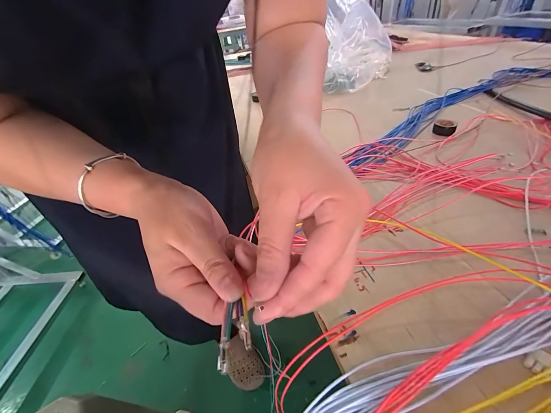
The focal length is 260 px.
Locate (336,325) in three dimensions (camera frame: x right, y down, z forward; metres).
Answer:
(0.057, 0.112, 0.243)

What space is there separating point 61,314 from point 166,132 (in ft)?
3.94

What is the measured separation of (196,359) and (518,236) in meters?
0.97

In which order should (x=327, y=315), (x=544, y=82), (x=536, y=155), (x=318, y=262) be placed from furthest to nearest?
1. (x=544, y=82)
2. (x=536, y=155)
3. (x=327, y=315)
4. (x=318, y=262)

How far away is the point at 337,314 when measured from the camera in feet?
0.83

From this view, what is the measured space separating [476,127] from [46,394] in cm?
153.0

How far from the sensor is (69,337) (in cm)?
107.8

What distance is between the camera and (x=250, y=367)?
0.84 m

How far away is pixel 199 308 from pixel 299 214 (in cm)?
10.1

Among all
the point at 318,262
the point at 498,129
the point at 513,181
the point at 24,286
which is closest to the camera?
the point at 318,262

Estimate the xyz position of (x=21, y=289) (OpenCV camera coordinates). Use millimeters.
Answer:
(-1199, 390, 1224)

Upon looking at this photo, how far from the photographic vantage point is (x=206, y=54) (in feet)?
1.31

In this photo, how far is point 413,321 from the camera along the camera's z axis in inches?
9.53

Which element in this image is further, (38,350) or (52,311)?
(52,311)

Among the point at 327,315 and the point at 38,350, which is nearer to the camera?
the point at 327,315

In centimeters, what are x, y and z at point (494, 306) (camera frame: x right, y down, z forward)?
(20.4, 9.3, 24.1)

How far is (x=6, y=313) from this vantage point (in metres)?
1.15

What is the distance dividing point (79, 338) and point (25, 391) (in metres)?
0.22

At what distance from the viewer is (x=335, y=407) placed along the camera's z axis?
203mm

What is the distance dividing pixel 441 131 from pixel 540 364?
427mm

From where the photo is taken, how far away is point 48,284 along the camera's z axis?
1233 mm

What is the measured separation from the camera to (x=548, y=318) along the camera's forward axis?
0.729 ft

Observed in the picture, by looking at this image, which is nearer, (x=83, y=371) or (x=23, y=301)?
(x=83, y=371)
